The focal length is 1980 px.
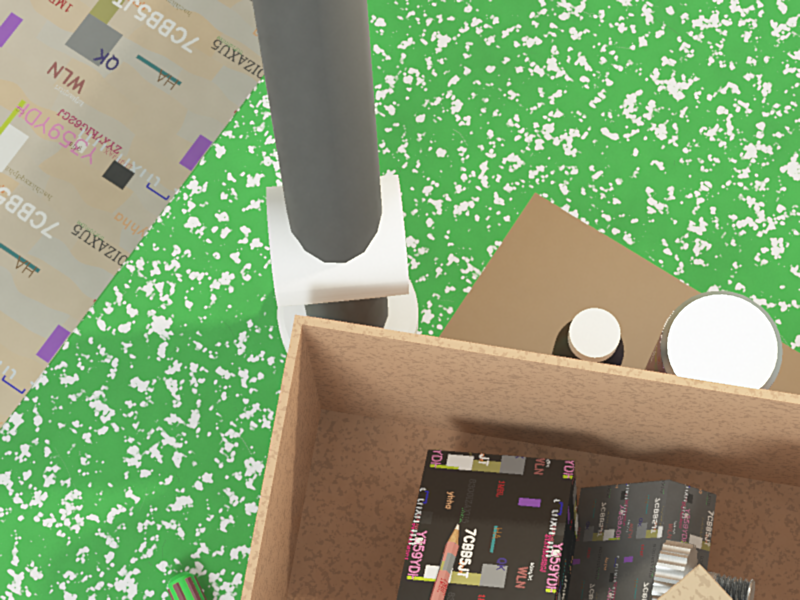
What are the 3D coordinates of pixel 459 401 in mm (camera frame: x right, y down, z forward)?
(36, 62, 1212)

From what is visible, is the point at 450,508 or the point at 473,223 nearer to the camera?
the point at 450,508

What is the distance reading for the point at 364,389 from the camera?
1224 mm

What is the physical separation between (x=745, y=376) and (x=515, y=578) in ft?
0.614

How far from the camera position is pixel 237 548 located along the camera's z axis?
128.2cm

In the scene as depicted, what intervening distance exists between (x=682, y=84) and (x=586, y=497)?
30.4 cm

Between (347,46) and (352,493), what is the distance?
17.14 inches

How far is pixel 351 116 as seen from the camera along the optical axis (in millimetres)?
980

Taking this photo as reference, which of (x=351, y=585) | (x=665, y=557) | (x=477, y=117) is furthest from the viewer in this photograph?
(x=477, y=117)

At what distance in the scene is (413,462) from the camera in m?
1.292

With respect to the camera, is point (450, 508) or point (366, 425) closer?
point (450, 508)

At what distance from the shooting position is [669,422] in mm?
1172

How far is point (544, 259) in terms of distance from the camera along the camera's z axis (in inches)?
52.43

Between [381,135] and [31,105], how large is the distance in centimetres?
79.7

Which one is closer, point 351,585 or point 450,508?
point 450,508

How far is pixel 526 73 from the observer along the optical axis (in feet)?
4.492

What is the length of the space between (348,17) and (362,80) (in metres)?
0.061

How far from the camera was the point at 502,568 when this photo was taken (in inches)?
45.75

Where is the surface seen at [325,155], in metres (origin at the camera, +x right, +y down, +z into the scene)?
(-0.038, -0.073, 1.004)

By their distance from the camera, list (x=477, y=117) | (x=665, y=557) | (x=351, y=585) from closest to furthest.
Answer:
(x=665, y=557) → (x=351, y=585) → (x=477, y=117)

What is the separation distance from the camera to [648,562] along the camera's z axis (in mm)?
1188

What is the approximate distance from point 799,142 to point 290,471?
44.0 centimetres

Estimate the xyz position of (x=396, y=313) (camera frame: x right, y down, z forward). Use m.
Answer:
(-0.002, 0.009, 1.287)
